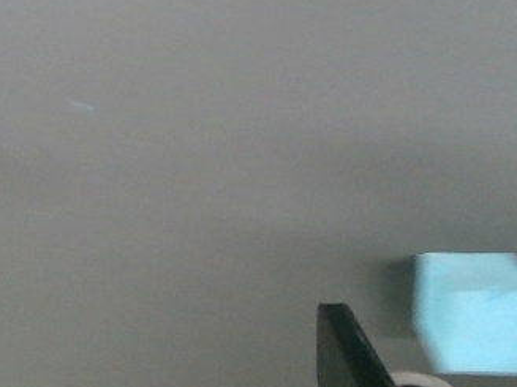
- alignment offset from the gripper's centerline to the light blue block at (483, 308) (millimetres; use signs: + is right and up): +201, -80
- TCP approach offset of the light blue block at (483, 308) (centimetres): 21.5
